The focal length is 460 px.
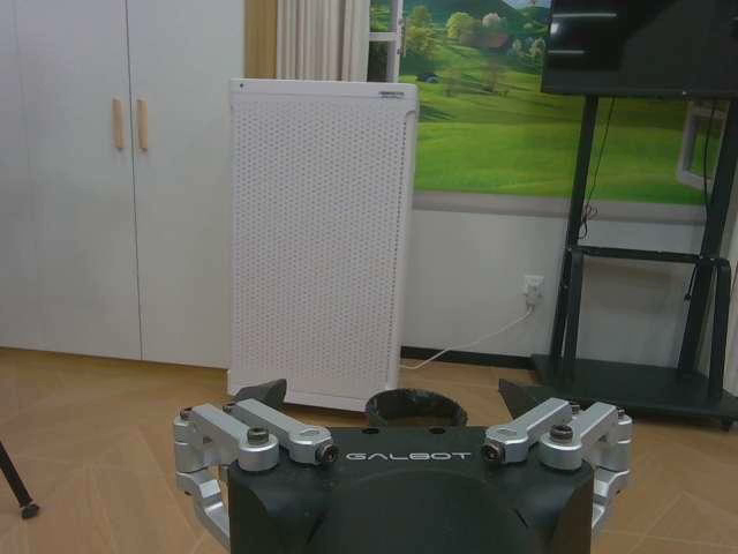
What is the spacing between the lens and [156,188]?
1576mm

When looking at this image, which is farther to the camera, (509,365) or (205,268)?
(509,365)

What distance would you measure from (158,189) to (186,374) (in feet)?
2.327

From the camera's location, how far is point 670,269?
191.8 centimetres

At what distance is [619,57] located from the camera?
5.131 ft

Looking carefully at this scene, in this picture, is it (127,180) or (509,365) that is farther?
(509,365)

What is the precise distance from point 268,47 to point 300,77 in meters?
0.156

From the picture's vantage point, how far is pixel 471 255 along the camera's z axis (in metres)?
1.998

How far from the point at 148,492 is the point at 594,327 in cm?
181.0

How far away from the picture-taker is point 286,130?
4.342ft

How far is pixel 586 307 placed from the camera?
78.47 inches

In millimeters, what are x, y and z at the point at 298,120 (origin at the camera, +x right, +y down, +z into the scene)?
(-210, -476, 1314)

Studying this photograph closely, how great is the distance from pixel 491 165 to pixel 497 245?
33.9cm

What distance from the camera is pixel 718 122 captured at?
1.778 metres

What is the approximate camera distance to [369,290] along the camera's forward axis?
4.533 ft

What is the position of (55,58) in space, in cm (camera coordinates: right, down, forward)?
(-106.4, -76.6, 152.2)

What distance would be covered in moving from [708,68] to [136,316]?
220.6cm

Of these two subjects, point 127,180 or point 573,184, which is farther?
point 573,184

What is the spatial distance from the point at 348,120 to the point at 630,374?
1507 mm

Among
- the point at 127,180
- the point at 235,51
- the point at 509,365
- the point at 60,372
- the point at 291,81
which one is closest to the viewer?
the point at 291,81

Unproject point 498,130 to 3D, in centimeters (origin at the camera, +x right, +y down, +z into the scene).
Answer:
(53.2, -63.8, 188.0)

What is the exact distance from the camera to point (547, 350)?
2.047 metres

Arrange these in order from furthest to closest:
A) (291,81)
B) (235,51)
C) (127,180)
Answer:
(127,180) > (235,51) > (291,81)
